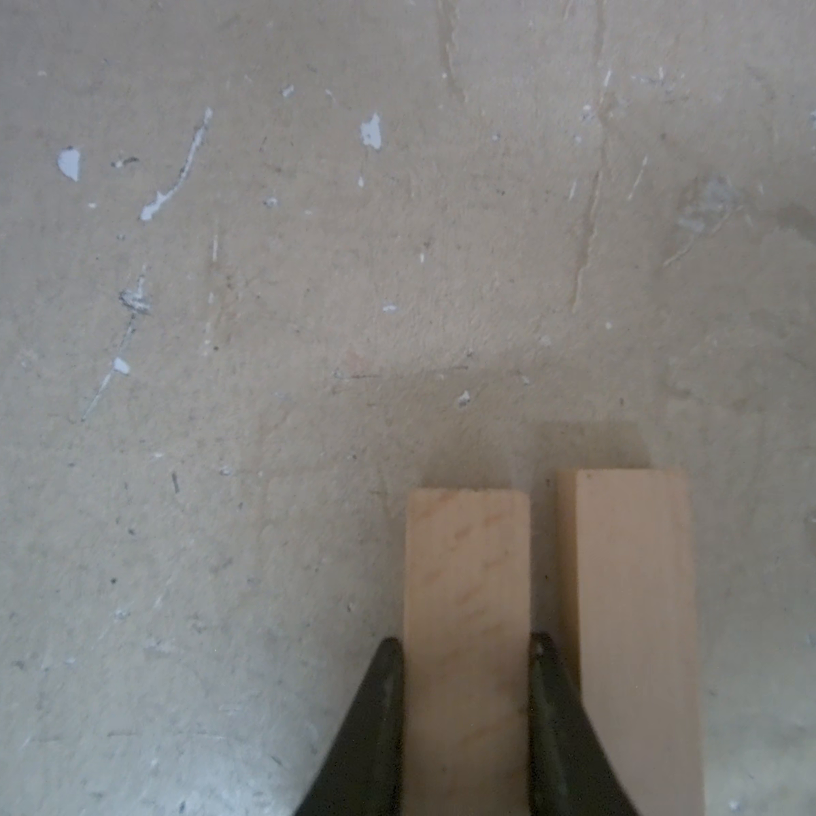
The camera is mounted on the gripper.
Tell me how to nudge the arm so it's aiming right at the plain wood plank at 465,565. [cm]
0.3 right; 2.1 up
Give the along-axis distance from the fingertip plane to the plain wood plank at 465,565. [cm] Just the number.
0.5
